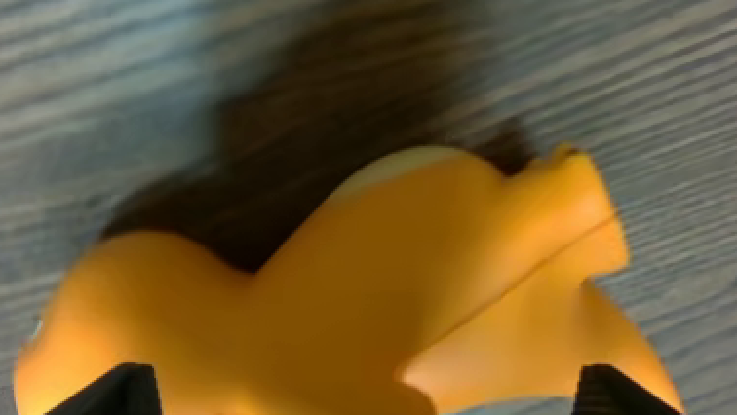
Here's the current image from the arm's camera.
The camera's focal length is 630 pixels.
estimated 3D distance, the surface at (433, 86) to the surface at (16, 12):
0.10 meters
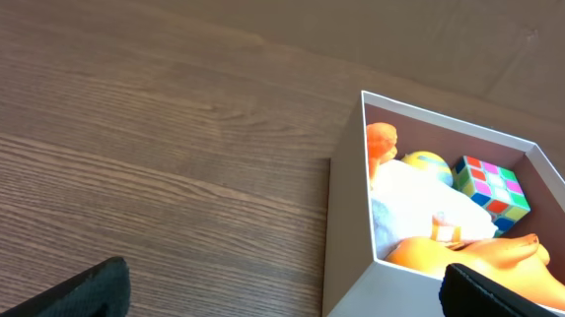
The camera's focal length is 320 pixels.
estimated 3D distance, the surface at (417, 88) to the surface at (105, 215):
0.54 meters
